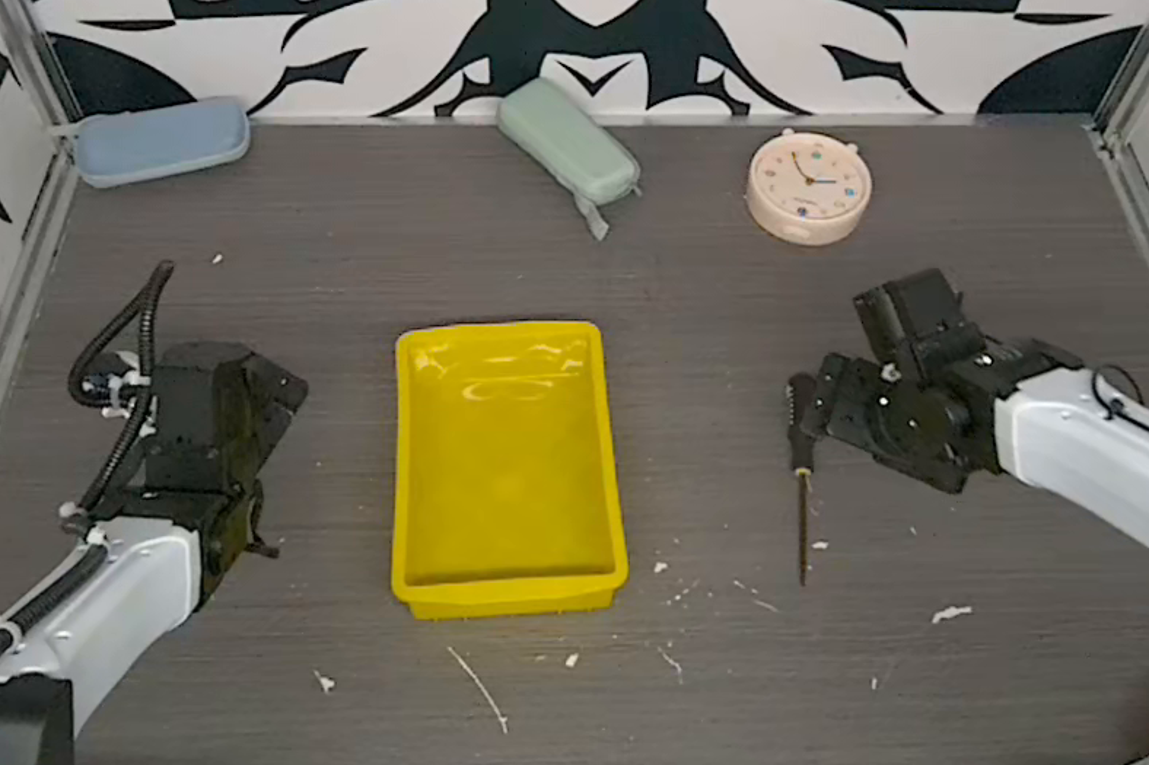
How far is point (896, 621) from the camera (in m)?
0.884
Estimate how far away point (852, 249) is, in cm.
113.0
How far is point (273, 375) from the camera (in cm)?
84.6
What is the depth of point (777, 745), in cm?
82.6
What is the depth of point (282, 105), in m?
1.266
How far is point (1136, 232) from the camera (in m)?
1.190
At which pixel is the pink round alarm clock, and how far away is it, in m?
(807, 188), 1.142 m
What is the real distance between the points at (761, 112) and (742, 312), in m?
0.276
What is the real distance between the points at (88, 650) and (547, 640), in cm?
43.5
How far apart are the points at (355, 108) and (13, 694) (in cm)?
89.6
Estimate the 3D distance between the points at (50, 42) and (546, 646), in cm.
82.2
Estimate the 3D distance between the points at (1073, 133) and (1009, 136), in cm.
7.5
